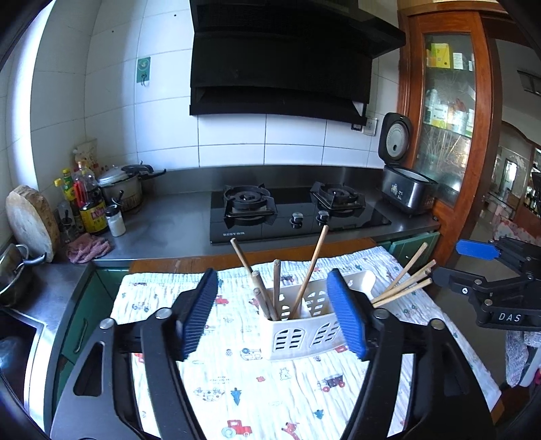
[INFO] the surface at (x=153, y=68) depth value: 26 in
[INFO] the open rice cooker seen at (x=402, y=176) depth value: 34 in
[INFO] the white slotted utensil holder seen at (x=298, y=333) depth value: 10 in
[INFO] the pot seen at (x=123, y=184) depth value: 28 in
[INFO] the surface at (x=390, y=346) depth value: 2 in
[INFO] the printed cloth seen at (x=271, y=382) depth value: 11 in
